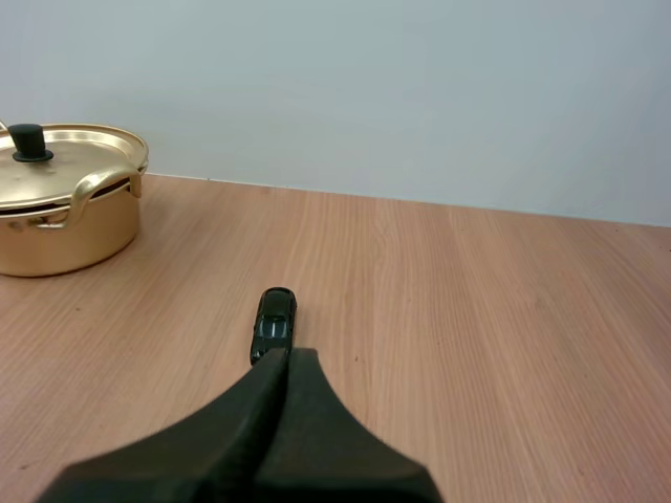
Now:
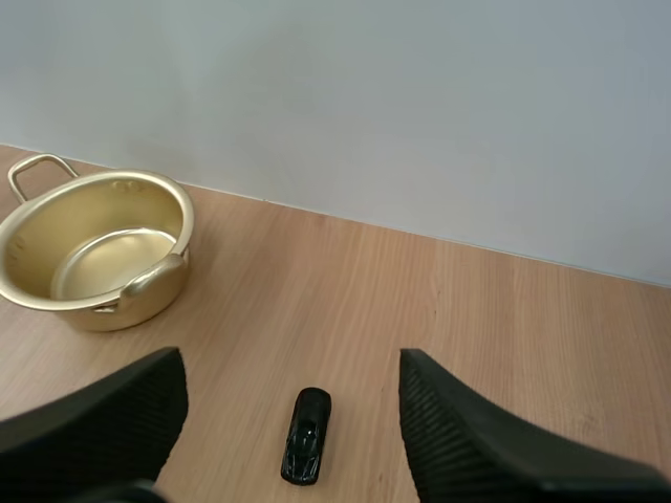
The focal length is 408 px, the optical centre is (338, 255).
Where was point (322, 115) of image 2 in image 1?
[263, 77]
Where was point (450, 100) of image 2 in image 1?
[372, 49]
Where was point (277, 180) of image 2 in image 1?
[221, 154]
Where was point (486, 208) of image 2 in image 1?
[415, 156]
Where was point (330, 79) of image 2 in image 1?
[270, 39]
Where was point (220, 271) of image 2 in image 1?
[168, 227]
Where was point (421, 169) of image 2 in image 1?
[355, 122]
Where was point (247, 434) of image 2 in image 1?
[209, 339]
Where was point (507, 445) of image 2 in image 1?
on the gripper
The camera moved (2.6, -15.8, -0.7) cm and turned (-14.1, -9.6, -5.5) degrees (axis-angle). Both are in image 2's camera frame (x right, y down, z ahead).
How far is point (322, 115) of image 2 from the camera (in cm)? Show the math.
Match in image 1: (263, 77)
Lens distortion: small
With the camera's turn undone = (263, 77) rotated by (14.1, 9.6, 5.5) degrees = (351, -60)
Disparity in y = -60 - 115 = -175 px
Pixels from centre = -60 - 255 = -315 px
Depth = (focal length * move down - pixels from centre * move ahead) / disparity = (408 * (-15.8) - (-315) * (-0.7)) / (-175) = (-6446.4 - 220.5) / (-175) = -6666.9 / (-175) = 38.1 cm
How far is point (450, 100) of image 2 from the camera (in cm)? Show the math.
Match in image 1: (372, 49)
Lens distortion: small
With the camera's turn undone = (372, 49) rotated by (14.1, 9.6, 5.5) degrees = (486, -101)
Disparity in y = -101 - 100 = -201 px
Pixels from centre = -101 - 255 = -356 px
Depth = (focal length * move down - pixels from centre * move ahead) / disparity = (408 * (-15.8) - (-356) * (-0.7)) / (-201) = (-6446.4 - 249.2) / (-201) = -6695.6 / (-201) = 33.3 cm
